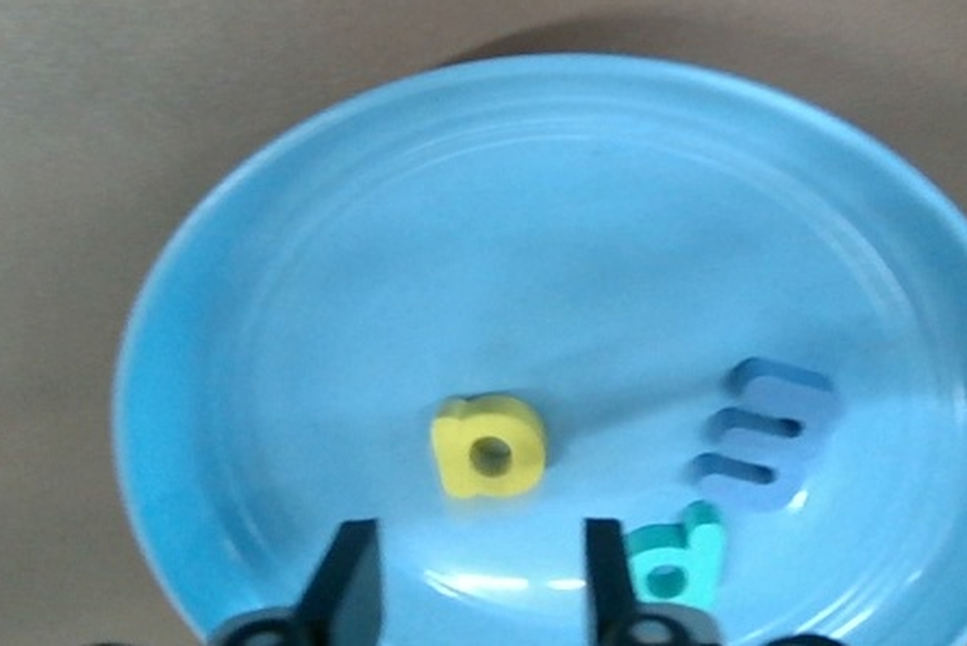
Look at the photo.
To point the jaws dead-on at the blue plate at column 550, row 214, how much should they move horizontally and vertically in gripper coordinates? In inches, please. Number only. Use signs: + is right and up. [0.5, 2.7]
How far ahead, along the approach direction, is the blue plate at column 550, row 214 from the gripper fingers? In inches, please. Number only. 0.6
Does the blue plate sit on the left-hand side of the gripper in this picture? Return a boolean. False
